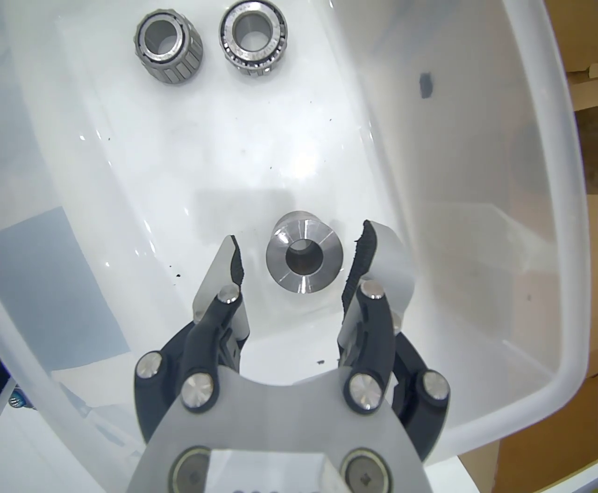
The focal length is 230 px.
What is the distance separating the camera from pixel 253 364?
17.7cm

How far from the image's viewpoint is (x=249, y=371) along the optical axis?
179 mm

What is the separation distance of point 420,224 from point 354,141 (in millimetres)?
69

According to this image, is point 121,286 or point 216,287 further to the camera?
point 121,286

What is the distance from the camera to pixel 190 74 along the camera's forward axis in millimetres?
133

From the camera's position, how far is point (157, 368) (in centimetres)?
6.8

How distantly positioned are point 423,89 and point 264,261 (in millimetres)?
132

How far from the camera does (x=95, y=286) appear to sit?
16.4 cm

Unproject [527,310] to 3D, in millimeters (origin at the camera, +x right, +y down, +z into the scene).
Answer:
(97, 30, 83)

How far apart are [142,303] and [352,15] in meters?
0.235

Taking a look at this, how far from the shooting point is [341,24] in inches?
4.96

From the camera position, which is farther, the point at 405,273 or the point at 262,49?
the point at 262,49

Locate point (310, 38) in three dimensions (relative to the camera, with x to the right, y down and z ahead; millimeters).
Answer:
(12, -121, 131)

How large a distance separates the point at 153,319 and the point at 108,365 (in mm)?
67

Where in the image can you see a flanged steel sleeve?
(304,258)

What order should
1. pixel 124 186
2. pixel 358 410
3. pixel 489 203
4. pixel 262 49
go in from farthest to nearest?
pixel 124 186 > pixel 262 49 > pixel 489 203 > pixel 358 410

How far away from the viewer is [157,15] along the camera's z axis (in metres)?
0.116

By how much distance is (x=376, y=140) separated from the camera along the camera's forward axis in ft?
0.463
